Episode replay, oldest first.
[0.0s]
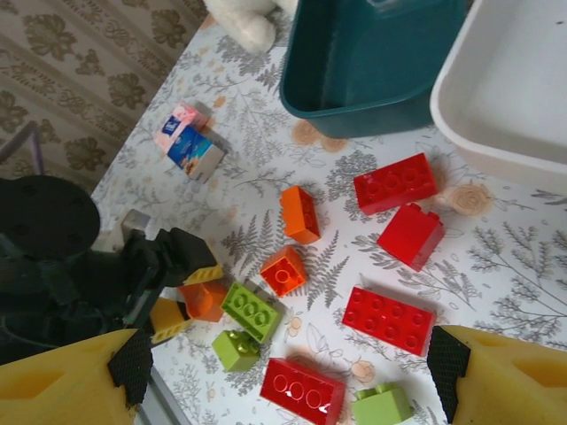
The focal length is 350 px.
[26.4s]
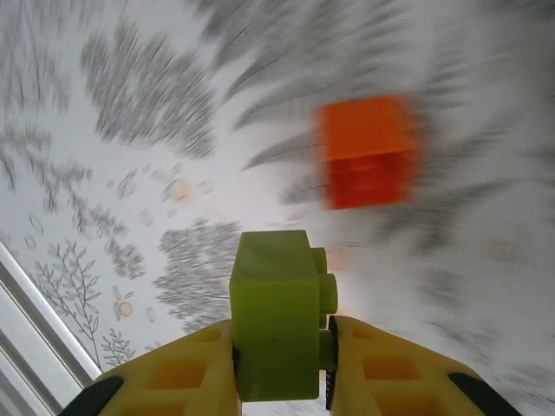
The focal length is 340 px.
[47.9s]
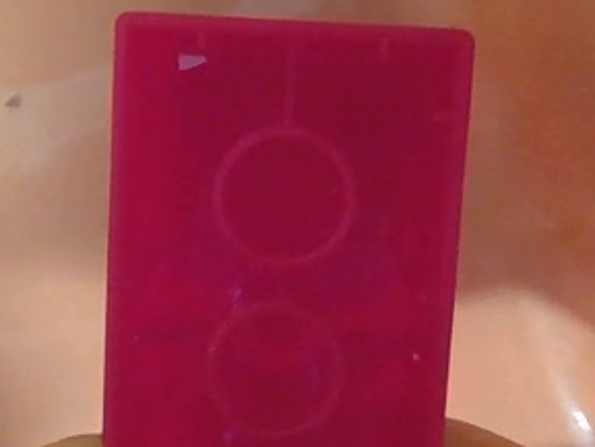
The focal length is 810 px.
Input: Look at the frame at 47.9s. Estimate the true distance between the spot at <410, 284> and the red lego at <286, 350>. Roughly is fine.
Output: 12 mm.
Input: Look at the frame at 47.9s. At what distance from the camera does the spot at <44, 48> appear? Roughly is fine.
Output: 109 mm.
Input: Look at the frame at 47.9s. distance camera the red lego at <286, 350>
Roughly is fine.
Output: 73 mm.
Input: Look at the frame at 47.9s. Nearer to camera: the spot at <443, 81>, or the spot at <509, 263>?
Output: The spot at <443, 81>.
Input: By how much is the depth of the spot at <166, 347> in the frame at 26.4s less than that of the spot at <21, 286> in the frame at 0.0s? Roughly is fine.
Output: 140 mm.
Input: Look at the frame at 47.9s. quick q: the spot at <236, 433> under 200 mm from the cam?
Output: Yes.
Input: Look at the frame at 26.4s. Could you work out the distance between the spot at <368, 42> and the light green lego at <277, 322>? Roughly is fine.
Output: 117 mm.
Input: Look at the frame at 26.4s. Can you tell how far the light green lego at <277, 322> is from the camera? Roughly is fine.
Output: 79 mm.
